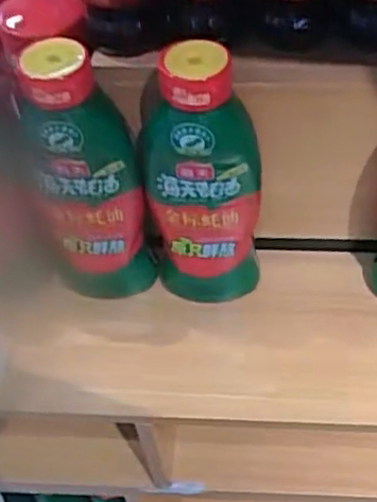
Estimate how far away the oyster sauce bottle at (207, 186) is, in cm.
57.7
